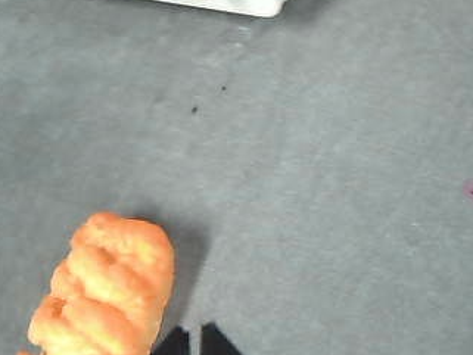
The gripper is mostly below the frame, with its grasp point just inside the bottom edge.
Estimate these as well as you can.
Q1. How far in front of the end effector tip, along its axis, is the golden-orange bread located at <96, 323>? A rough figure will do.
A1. Roughly 16 centimeters.

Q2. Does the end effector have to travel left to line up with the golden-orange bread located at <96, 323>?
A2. yep

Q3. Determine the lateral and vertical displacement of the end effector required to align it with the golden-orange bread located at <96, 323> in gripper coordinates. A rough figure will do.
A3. Left 5 centimeters; down 10 centimeters.

